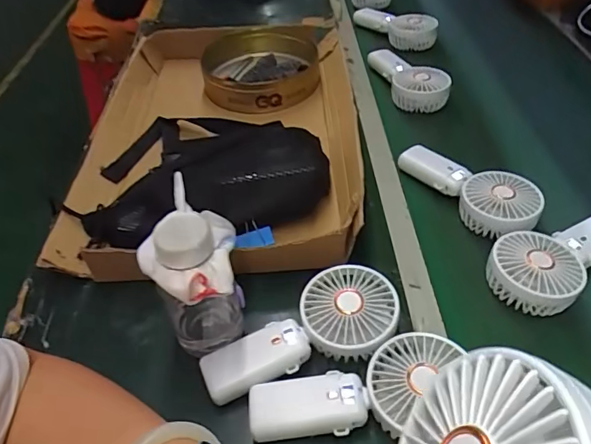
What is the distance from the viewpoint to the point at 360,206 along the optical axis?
49.6 cm

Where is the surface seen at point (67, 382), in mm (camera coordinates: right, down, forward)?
(-161, 113, 328)

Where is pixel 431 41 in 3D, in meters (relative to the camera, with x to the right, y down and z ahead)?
(0.253, -0.337, 0.873)

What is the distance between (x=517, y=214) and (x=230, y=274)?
1.149 feet

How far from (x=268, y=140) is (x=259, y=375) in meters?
0.294

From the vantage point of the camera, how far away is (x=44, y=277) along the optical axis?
494mm

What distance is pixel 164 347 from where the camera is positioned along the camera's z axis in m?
0.445

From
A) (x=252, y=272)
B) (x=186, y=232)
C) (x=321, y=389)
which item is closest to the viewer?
(x=186, y=232)

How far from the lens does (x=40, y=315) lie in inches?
18.69

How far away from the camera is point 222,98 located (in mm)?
698

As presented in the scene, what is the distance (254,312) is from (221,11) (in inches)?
26.23

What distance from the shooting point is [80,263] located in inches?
19.50

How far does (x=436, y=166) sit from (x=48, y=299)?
47.4 cm

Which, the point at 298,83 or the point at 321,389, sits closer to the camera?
the point at 321,389

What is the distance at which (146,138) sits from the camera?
65.3 cm

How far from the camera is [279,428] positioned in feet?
1.231

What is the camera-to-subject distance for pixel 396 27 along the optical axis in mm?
837

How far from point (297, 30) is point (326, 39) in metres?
0.063

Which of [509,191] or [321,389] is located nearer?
[321,389]

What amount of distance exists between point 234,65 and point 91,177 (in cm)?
31.7

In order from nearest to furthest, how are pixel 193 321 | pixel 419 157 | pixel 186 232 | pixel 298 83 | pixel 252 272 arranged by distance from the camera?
pixel 186 232
pixel 193 321
pixel 252 272
pixel 419 157
pixel 298 83

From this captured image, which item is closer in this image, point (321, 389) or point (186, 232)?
point (186, 232)

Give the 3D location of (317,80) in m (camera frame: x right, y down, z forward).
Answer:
(0.034, -0.223, 0.736)
